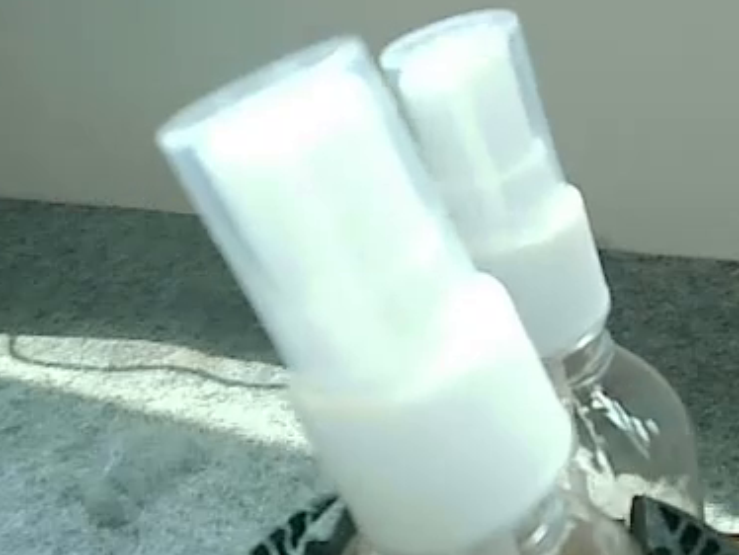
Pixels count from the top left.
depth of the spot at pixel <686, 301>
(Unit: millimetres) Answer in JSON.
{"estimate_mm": 303}

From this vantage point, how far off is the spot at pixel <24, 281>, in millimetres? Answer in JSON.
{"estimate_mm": 427}

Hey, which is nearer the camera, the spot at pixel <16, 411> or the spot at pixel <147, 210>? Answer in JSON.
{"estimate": "spot at pixel <16, 411>"}

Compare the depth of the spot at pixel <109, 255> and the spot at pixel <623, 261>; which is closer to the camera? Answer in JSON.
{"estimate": "spot at pixel <623, 261>"}

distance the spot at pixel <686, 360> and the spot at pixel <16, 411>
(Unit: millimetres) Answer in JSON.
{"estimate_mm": 235}

